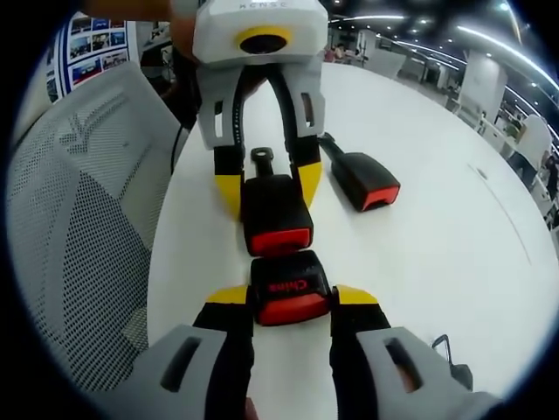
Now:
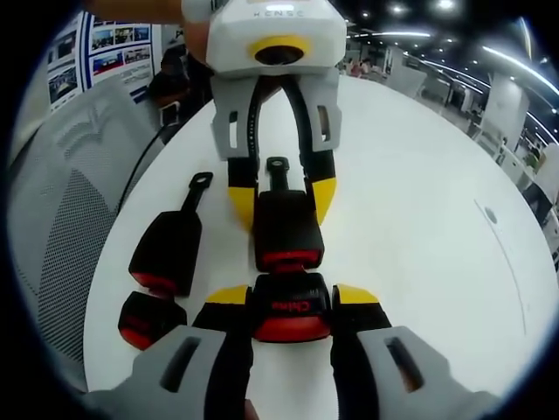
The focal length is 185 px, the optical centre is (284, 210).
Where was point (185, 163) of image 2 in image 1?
hidden
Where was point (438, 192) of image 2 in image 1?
[438, 161]
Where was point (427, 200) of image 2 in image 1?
[432, 168]
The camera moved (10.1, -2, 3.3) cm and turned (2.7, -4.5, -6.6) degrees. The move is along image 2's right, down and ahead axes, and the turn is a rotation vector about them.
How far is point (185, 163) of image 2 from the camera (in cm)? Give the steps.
Match in image 1: hidden, so can't triangulate
Estimated depth ≈ 25.0 cm
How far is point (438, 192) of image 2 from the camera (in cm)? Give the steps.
Match in image 1: (438, 161)
Lens distortion: too large to triangulate
Estimated depth ≈ 21.6 cm
